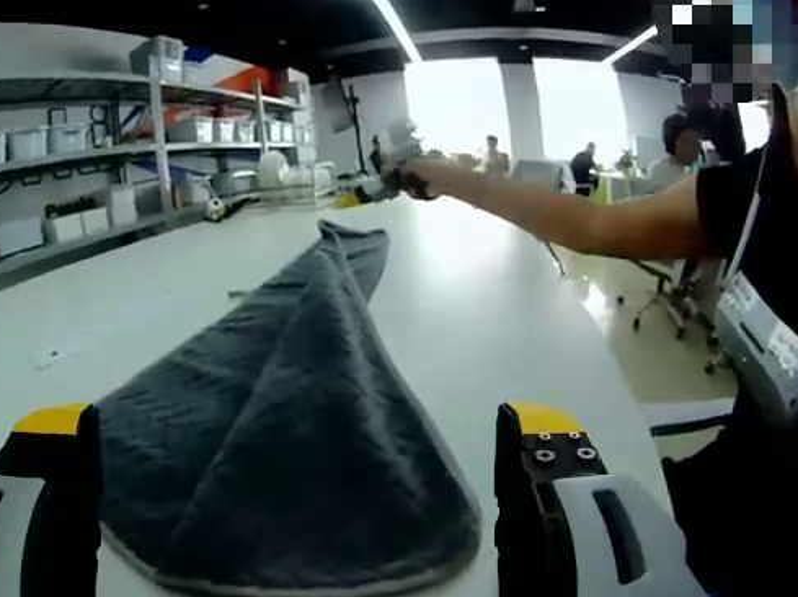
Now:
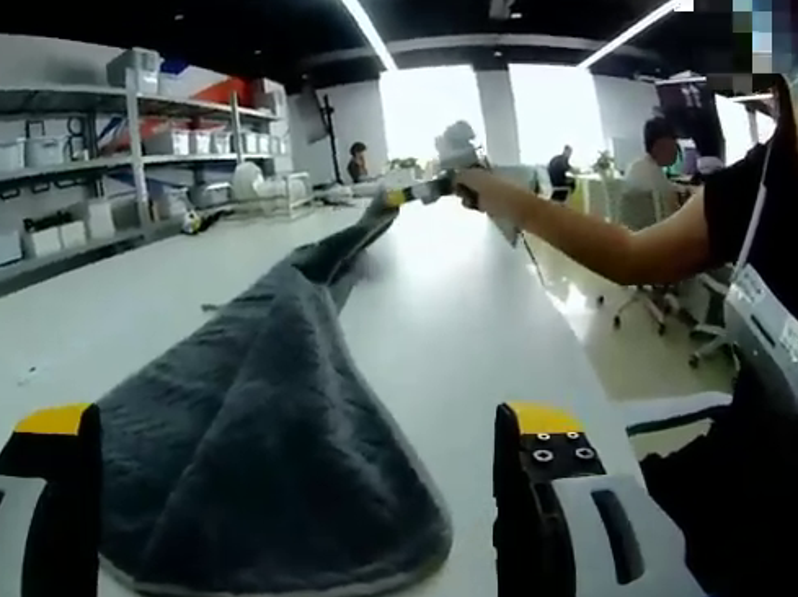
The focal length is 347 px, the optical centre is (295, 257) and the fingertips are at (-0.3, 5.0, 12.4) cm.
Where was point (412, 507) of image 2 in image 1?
[442, 501]
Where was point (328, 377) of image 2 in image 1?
[360, 365]
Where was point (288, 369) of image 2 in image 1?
[319, 356]
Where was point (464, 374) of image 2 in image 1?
[490, 369]
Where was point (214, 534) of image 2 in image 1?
[242, 525]
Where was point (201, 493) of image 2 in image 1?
[230, 482]
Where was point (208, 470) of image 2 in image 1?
[238, 458]
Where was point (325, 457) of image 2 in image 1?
[360, 447]
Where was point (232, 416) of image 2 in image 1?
[264, 403]
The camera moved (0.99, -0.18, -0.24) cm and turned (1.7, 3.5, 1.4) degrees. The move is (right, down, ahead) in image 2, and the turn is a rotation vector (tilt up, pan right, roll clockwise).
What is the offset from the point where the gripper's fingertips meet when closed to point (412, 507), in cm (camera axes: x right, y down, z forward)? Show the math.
Match in image 1: (442, 501)
Lens distortion: too large to triangulate
Depth ≈ 14.0 cm
Right of the camera ≈ 6.2 cm
Down from the camera ≈ 13.2 cm
From the fingertips = (right, down, depth) − fingertips = (6.2, 13.2, 14.0) − (-0.3, 5.0, 12.4) = (6.5, 8.2, 1.6) cm
If I closed now, would that point be between the fingertips? no
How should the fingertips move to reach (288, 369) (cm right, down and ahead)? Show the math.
Match in image 1: (319, 356)
Lens distortion: too large to triangulate
Depth ≈ 29.2 cm
Right of the camera ≈ -0.6 cm
Down from the camera ≈ 9.8 cm
From the fingertips = (right, down, depth) − fingertips = (-0.6, 9.8, 29.2) − (-0.3, 5.0, 12.4) = (-0.3, 4.8, 16.8) cm
If I closed now, would that point be between the fingertips? no
